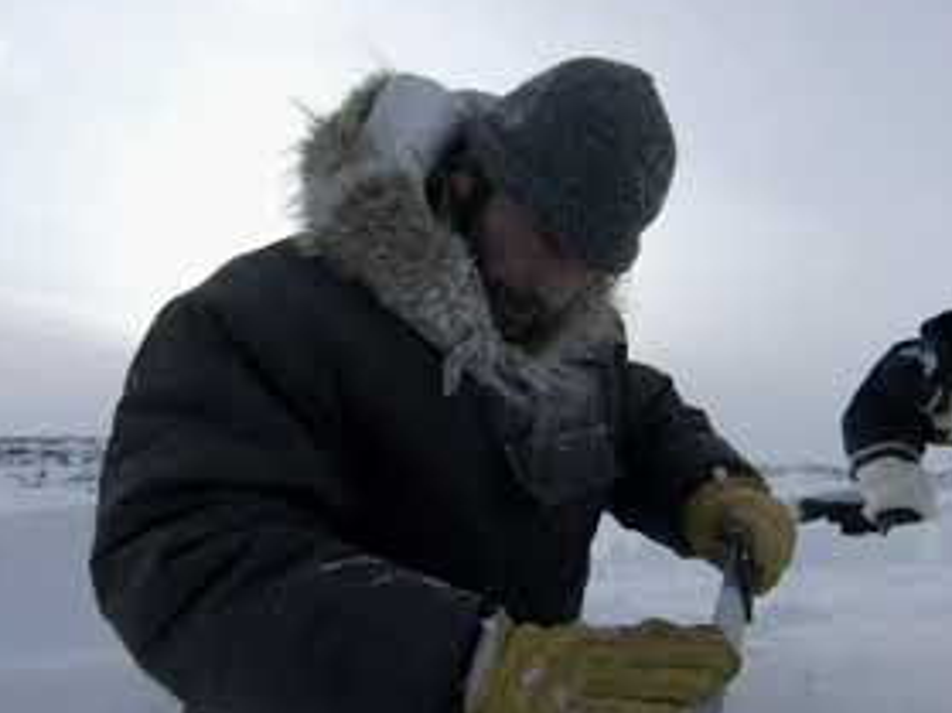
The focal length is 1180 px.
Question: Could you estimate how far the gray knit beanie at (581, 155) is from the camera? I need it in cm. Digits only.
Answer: 127.6

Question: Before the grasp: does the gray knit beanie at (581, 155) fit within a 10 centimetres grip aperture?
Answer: No.

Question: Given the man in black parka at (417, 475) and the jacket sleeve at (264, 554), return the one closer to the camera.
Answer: jacket sleeve

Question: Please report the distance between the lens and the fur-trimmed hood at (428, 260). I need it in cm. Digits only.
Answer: 125.1

